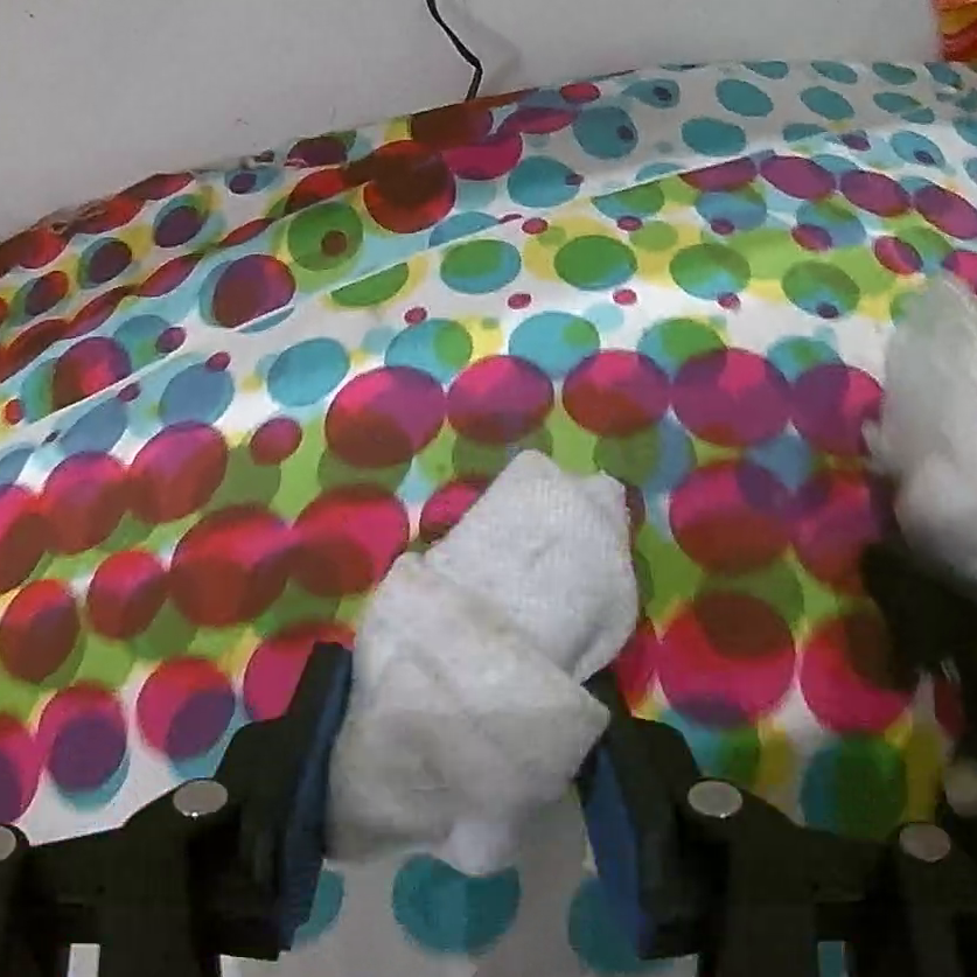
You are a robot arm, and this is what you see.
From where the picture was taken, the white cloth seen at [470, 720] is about 86 mm away.
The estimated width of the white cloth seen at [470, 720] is 35 mm.
